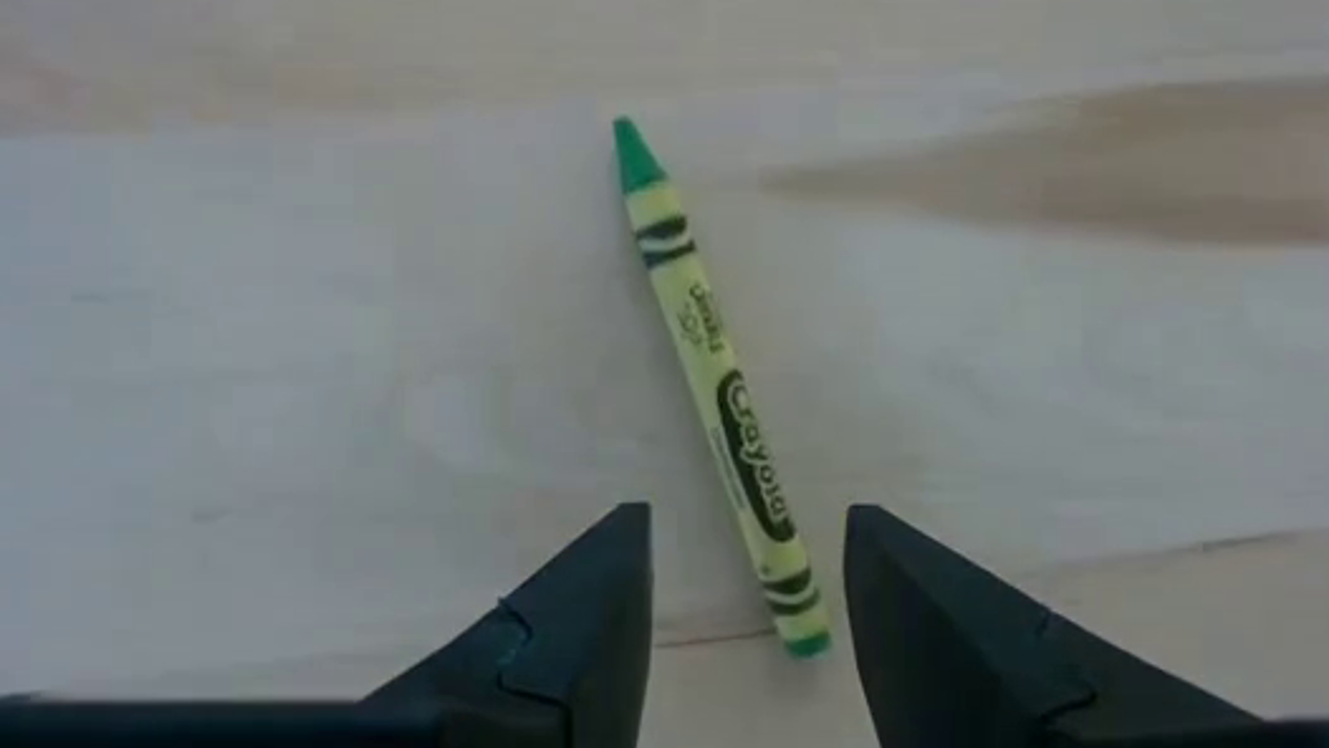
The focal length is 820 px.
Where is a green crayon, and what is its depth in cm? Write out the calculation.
Location: (721, 380)
Edge pixels: (621, 117), (813, 655)
Apparent size = √((813 − 621)² + (655 − 117)²) = 571 px
True size ≈ 9.6 cm
Distance = focal length × true size ÷ apparent size = 820 × 9.6 ÷ 571 = 13.8 cm
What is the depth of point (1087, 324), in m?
0.15
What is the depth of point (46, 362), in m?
0.13
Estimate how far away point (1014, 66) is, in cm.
14.0
